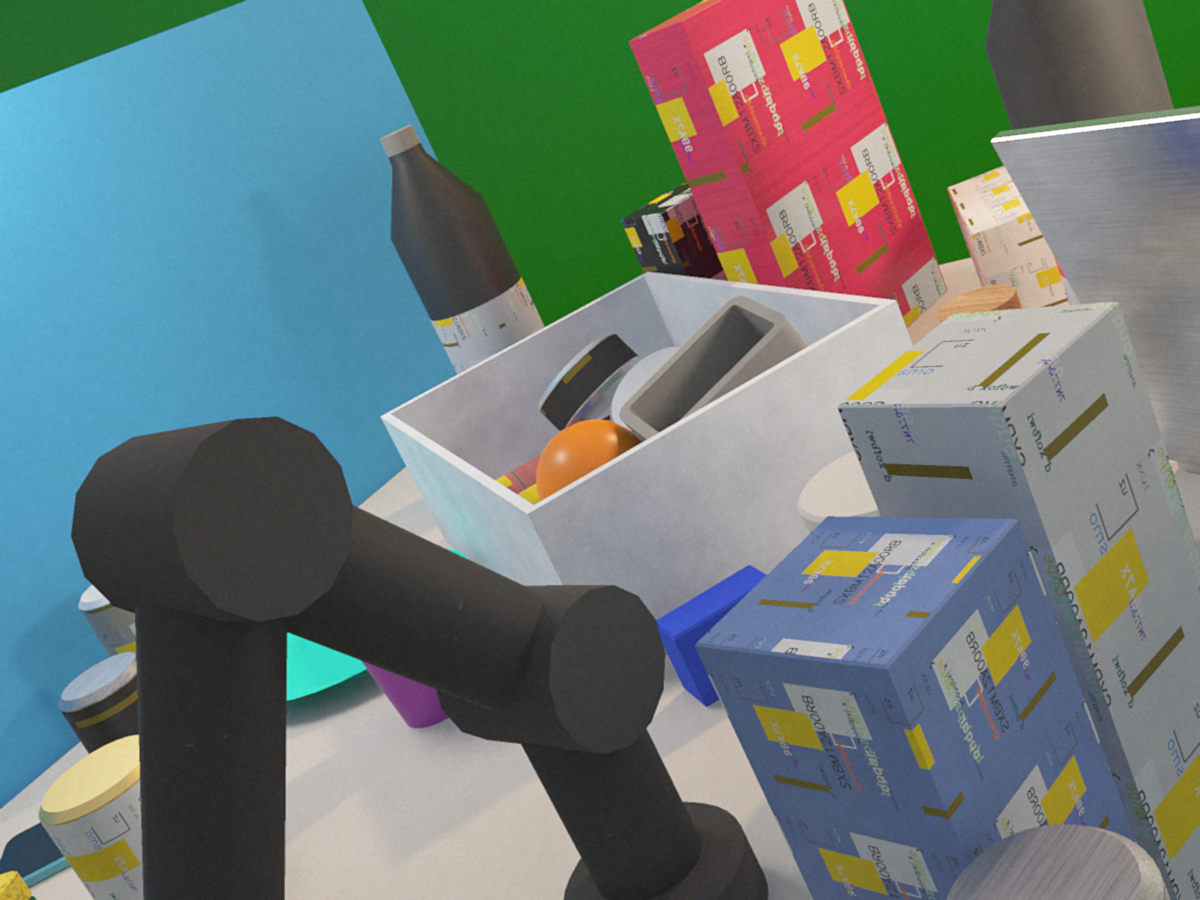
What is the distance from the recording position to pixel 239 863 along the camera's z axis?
1.519ft

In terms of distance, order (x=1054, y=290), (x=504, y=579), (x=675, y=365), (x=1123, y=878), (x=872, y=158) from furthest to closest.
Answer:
(x=872, y=158), (x=1054, y=290), (x=675, y=365), (x=504, y=579), (x=1123, y=878)

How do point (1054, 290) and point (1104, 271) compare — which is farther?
point (1054, 290)

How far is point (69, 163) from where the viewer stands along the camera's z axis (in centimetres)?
115.2

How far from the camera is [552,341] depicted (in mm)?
1146

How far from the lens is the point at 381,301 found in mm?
1409

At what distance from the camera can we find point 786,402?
809mm

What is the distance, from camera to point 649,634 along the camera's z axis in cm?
53.7

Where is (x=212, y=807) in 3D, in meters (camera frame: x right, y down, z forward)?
(-0.128, 0.118, 0.452)

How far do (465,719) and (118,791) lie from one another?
0.219 m

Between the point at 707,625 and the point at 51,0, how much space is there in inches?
130.73

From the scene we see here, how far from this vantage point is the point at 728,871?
1.811 ft

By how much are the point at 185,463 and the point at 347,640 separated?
0.094 meters

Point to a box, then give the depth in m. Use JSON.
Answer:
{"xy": [789, 150], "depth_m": 1.047}

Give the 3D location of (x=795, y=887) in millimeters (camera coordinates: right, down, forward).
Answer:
(82, 184, 577)

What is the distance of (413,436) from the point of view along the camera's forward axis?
1012mm

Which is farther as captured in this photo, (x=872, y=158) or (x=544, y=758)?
(x=872, y=158)

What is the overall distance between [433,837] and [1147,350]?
45.1 cm
